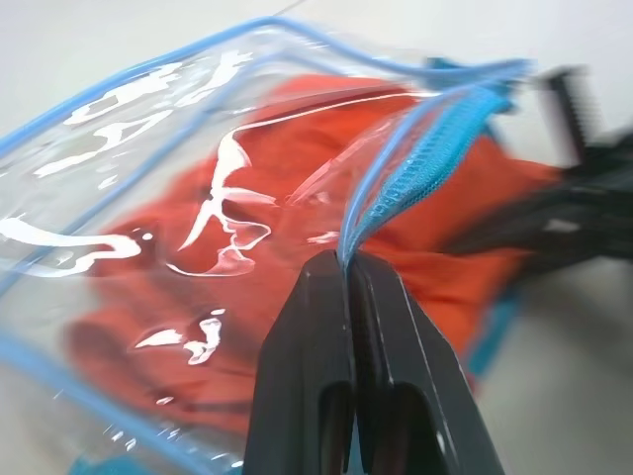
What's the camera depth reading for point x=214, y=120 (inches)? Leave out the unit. 9
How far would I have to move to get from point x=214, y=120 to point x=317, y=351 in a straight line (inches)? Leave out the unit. 8
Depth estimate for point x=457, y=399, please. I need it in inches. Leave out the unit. 2
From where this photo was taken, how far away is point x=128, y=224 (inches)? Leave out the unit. 7
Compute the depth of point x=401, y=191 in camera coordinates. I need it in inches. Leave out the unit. 4
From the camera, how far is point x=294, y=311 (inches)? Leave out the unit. 3
